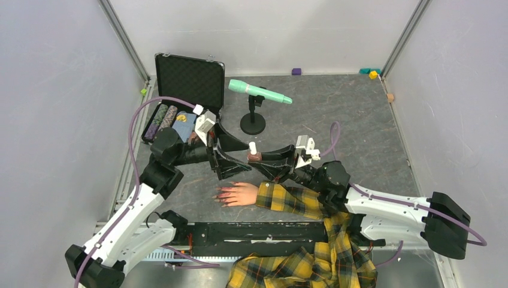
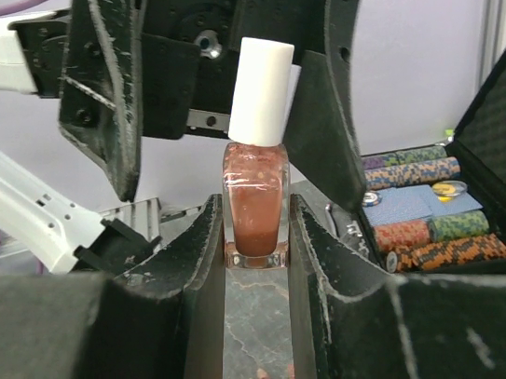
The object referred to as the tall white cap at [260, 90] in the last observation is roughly 3.0 centimetres long.
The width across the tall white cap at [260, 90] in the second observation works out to 1.7 centimetres.
